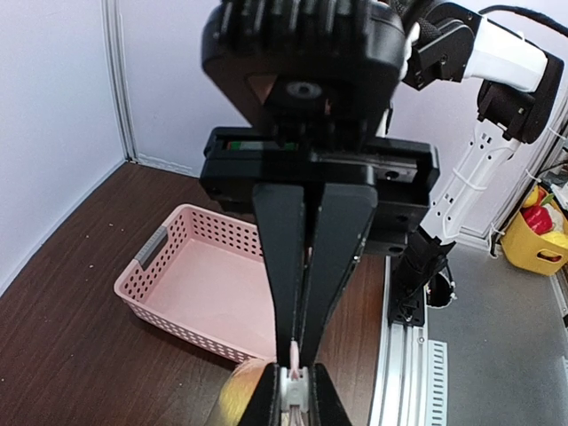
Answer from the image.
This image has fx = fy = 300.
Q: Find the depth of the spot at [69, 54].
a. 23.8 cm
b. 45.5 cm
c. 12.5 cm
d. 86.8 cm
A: b
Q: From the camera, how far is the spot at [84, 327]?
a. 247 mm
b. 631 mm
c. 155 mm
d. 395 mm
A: d
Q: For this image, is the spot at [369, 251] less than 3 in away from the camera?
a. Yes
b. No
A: b
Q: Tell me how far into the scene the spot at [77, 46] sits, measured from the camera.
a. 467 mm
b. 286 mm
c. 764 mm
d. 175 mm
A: a
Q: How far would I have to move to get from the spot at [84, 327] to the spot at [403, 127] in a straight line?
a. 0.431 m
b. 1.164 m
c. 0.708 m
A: c
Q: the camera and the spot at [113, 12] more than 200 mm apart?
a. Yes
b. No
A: a
